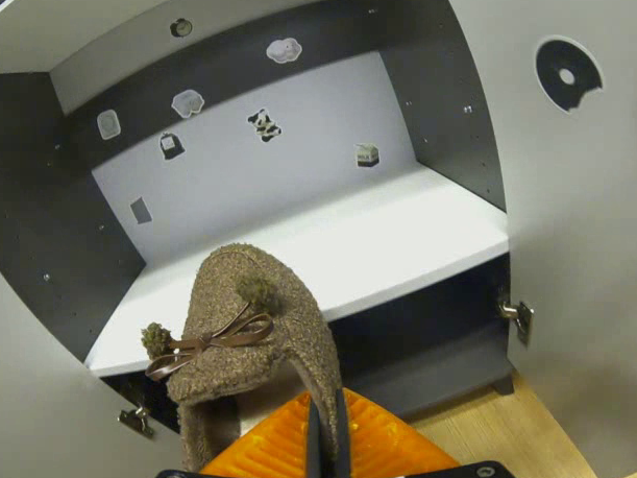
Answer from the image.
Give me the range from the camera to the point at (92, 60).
0.391 m
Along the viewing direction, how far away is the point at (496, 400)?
0.386 m
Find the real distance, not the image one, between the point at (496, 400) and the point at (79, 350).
0.638 m
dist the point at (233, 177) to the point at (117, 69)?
0.311 m
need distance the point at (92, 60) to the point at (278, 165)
0.413 m
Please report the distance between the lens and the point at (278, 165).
0.547 m
